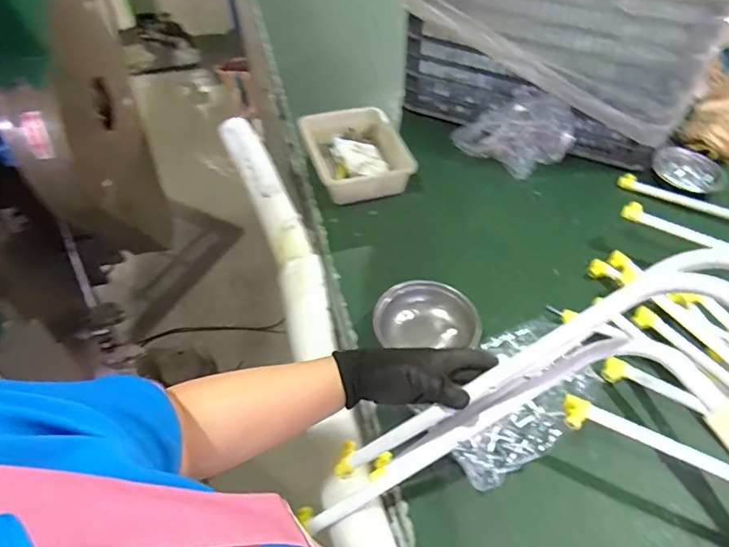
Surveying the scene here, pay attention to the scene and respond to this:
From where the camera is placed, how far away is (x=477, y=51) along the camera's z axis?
989 millimetres

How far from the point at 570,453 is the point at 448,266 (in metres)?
0.377

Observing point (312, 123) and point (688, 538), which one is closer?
point (688, 538)

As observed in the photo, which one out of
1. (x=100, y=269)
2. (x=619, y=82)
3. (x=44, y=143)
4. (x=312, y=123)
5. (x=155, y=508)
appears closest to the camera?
(x=155, y=508)

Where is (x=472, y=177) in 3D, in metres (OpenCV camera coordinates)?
(0.219, -0.193, 0.966)

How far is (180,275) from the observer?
1.984 meters

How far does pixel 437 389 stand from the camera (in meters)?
0.468

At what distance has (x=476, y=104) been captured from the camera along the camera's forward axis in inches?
43.03

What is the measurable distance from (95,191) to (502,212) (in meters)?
0.741

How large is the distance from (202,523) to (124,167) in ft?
2.888

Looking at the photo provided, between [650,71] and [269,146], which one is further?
[269,146]

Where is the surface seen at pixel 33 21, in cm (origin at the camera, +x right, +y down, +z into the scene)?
(-57.3, -44.2, 90.6)

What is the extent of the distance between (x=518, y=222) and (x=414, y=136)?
42.9 centimetres

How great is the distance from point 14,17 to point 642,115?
3.785 ft

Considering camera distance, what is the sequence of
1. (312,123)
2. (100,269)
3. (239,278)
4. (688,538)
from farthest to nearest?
(239,278)
(100,269)
(312,123)
(688,538)

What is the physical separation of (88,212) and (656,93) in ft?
3.608

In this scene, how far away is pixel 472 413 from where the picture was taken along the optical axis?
0.517 metres

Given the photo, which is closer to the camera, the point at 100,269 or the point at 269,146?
the point at 269,146

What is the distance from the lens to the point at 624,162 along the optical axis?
103.6 centimetres

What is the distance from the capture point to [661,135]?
97.4 centimetres

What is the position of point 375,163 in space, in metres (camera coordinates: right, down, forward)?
(0.023, -0.220, 0.973)

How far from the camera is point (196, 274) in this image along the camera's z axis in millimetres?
1964

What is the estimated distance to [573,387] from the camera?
0.631 meters
